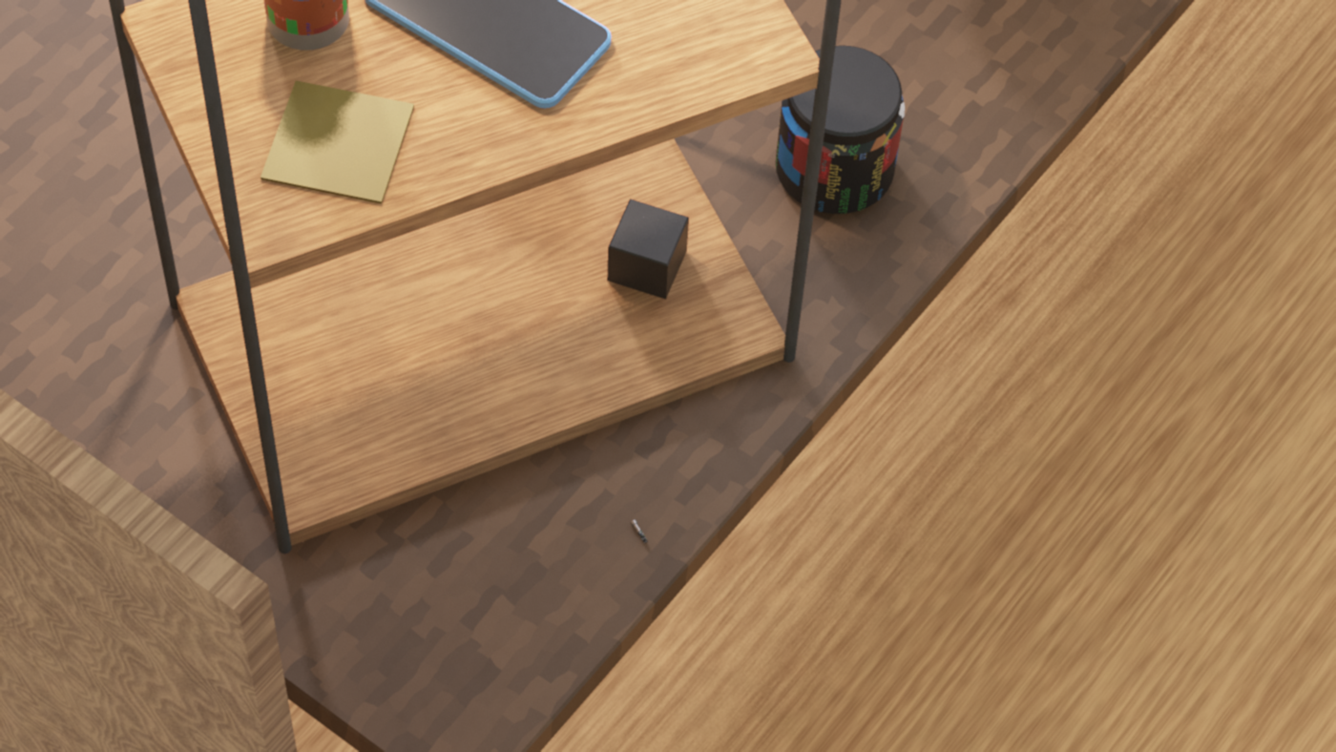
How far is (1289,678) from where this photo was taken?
2886 millimetres

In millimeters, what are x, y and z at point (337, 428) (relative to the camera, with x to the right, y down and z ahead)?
(-230, 36, 2066)

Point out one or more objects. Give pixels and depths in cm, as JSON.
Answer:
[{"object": "jar", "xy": [847, 135], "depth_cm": 211.3}, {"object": "tile", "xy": [338, 141], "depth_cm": 179.9}]

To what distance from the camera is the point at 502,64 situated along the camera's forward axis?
5.993ft

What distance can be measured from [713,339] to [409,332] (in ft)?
0.71

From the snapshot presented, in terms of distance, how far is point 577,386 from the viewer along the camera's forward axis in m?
2.09

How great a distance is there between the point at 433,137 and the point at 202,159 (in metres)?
0.14

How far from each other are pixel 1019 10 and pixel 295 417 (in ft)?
2.16

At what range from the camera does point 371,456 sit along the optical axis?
6.742 feet

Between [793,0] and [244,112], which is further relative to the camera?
[793,0]

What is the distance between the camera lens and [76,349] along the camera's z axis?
211.3 centimetres

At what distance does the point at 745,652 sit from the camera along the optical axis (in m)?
2.88

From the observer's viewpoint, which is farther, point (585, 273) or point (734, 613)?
point (734, 613)

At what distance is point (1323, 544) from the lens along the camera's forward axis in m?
2.96

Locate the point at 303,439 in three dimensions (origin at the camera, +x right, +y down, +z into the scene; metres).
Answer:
(-0.252, 0.044, 2.060)

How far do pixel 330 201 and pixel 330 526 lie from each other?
33.3cm

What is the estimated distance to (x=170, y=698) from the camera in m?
1.58
